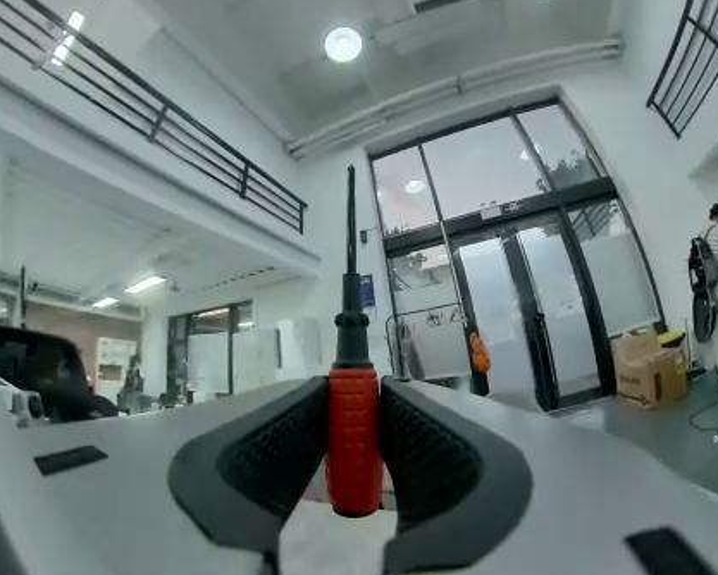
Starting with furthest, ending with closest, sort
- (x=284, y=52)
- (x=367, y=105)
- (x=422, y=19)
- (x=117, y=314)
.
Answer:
(x=117, y=314) > (x=367, y=105) > (x=284, y=52) > (x=422, y=19)

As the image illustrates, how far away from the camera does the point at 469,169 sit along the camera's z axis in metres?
3.58

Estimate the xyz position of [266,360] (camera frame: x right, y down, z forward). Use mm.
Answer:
(-1316, 1066, 3594)

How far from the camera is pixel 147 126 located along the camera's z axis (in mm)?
1820

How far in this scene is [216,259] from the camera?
131.88 inches

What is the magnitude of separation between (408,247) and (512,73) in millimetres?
3306

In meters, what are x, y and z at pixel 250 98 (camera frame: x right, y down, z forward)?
(-1.726, -2.910, 3.234)

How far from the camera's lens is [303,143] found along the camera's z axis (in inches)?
162.27

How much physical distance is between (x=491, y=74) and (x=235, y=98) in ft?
13.34

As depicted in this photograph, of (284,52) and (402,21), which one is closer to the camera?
(402,21)

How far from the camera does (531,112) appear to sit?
3.28 meters

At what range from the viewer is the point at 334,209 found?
13.298ft

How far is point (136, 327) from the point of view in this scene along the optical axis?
17.172ft

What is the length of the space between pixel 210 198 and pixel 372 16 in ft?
12.14

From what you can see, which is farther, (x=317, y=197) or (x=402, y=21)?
(x=317, y=197)

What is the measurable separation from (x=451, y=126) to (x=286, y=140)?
9.716ft

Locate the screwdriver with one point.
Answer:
(353, 441)

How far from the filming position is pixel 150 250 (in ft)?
8.97
